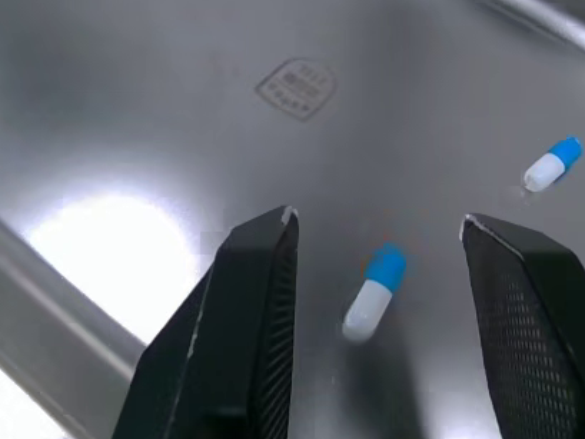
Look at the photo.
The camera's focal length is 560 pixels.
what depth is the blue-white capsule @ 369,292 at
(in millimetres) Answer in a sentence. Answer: The blue-white capsule @ 369,292 sits 136 millimeters from the camera.
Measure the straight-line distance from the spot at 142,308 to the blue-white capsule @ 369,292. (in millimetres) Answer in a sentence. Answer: Between the spot at 142,308 and the blue-white capsule @ 369,292, the distance is 54 millimeters.
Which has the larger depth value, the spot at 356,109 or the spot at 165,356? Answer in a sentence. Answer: For the spot at 356,109 versus the spot at 165,356, the deeper object is the spot at 356,109.
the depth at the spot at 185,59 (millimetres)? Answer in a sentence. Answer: The depth of the spot at 185,59 is 172 millimeters.
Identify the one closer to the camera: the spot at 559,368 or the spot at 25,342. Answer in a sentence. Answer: In the comparison between the spot at 559,368 and the spot at 25,342, the closer to the camera is the spot at 559,368.
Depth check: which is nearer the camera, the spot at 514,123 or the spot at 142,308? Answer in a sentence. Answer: Of the spot at 514,123 and the spot at 142,308, the lower depth value goes to the spot at 142,308.
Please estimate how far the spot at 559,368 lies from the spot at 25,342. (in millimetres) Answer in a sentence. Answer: As the crow flies, the spot at 559,368 to the spot at 25,342 is 106 millimeters.
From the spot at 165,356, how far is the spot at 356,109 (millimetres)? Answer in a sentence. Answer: A straight line from the spot at 165,356 to the spot at 356,109 would be 115 millimeters long.
